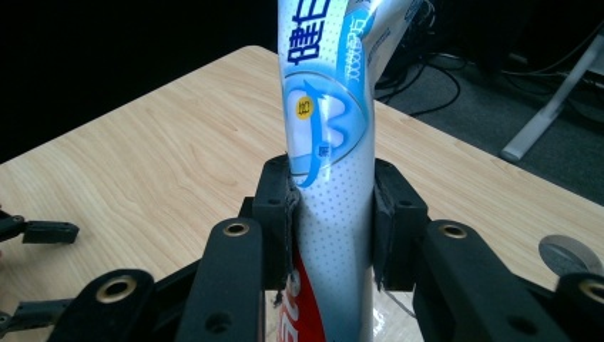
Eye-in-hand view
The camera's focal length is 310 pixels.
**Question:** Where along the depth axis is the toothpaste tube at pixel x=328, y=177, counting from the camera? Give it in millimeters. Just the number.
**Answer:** 85

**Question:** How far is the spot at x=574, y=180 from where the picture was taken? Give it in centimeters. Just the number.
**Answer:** 118

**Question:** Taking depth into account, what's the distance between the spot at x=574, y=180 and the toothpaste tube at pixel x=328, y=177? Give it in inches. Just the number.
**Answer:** 60

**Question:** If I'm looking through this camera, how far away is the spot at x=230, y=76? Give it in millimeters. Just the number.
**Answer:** 501

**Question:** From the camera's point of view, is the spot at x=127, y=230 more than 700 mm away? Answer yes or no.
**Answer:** no

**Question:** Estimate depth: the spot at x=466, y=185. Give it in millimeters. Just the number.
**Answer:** 341

